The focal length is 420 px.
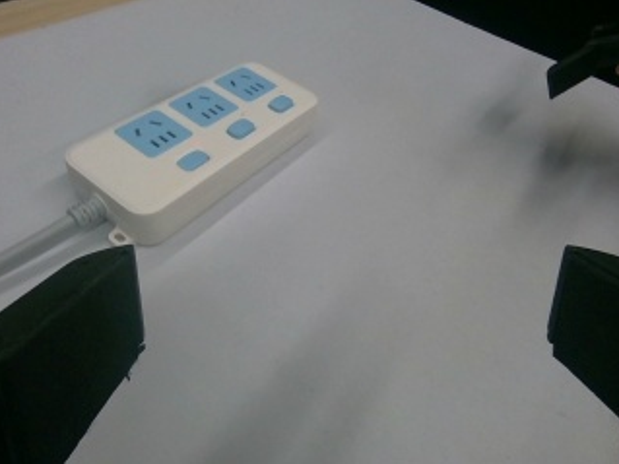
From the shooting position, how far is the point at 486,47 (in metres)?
0.493

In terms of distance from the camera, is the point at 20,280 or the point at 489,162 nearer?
the point at 20,280

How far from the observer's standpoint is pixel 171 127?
0.260 meters

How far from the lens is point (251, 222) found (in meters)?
0.264

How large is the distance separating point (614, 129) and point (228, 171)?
15.84 inches

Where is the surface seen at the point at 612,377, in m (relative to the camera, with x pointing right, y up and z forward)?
(0.052, -0.025, 0.073)

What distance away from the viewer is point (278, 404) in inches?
7.81

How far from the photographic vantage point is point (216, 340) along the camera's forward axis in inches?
8.35

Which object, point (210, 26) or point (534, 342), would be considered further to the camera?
point (210, 26)

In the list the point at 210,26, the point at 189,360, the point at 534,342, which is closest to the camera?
the point at 189,360

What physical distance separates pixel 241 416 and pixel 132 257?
13.7cm

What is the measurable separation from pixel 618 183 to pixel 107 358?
1.404 feet

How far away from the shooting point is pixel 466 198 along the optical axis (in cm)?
31.7

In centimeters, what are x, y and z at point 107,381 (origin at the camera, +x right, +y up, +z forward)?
(-3.6, -2.7, 7.4)

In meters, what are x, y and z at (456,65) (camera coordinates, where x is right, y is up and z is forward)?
(0.158, 0.179, 0.452)

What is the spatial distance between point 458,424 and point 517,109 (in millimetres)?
325

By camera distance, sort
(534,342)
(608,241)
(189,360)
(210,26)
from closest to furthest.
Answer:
(189,360)
(534,342)
(608,241)
(210,26)

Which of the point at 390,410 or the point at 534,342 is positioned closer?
the point at 390,410

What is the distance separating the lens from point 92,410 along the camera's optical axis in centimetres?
7.0

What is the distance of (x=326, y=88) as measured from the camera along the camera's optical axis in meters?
0.376

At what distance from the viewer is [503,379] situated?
8.99 inches

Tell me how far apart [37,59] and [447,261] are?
1.130 feet
